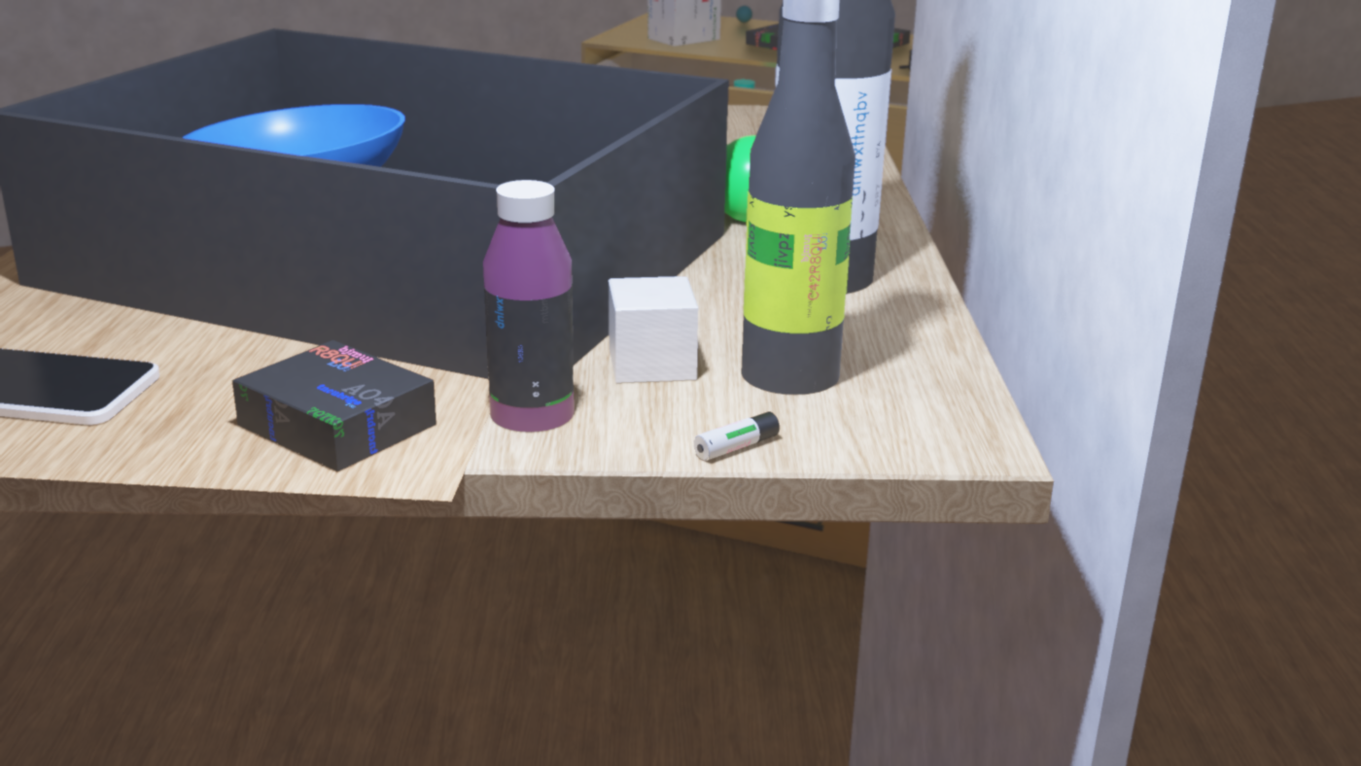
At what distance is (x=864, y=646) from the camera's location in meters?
1.704

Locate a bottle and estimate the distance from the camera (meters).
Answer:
(529, 313), 0.750 meters

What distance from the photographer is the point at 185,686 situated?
202.1 cm

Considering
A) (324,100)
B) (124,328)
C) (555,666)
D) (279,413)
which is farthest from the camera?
(555,666)

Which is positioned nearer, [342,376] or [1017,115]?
[342,376]

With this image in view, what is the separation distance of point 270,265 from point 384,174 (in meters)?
0.112

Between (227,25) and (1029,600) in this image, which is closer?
(1029,600)

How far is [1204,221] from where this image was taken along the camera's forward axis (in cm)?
67.4

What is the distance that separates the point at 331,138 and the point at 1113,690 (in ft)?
2.176

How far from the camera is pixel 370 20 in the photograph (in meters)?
3.773

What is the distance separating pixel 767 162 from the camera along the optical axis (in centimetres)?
77.9

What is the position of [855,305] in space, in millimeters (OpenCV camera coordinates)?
(119, -52, 958)

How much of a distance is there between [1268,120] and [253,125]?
4.717 metres

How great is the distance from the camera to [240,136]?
102.9cm

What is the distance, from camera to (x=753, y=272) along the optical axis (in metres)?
0.812

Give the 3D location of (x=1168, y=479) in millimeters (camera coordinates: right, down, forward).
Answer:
(254, 50, 735)

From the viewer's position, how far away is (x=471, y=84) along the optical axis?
1104mm

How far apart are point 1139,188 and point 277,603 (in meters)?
1.766
